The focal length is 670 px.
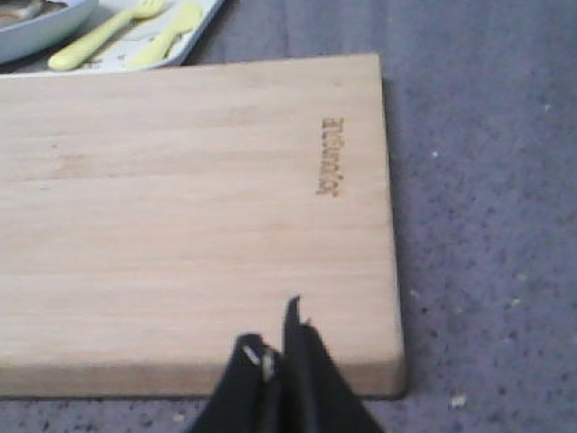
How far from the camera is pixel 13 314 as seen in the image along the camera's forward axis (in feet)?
0.721

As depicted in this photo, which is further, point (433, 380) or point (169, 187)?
point (169, 187)

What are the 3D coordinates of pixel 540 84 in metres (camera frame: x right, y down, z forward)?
(0.135, -0.071, 0.368)

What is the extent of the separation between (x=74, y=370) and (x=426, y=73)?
27.5cm

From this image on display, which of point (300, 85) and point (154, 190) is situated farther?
point (300, 85)

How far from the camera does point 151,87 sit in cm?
37.4

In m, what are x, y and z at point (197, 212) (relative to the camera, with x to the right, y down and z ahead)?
(-0.035, -0.002, 0.261)

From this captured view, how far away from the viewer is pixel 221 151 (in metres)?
0.301

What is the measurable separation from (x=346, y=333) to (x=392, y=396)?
22 millimetres

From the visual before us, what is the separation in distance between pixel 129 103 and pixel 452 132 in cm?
16.8

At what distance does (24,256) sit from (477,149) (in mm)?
201

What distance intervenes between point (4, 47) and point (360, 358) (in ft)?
1.166

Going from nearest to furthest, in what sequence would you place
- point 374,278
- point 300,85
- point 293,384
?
point 293,384 < point 374,278 < point 300,85

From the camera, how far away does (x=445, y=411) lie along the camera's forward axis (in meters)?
0.192

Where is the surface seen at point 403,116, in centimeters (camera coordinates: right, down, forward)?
(5.9, -5.2, 35.2)

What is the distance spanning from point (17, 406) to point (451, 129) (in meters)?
0.229

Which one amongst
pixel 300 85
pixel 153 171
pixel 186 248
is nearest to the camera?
pixel 186 248

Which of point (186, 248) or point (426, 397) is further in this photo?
point (186, 248)

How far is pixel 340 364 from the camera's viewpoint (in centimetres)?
19.2

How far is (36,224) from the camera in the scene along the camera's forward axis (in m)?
0.265

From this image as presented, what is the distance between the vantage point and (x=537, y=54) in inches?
15.94

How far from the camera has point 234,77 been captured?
0.375 metres

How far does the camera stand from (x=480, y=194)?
0.927ft
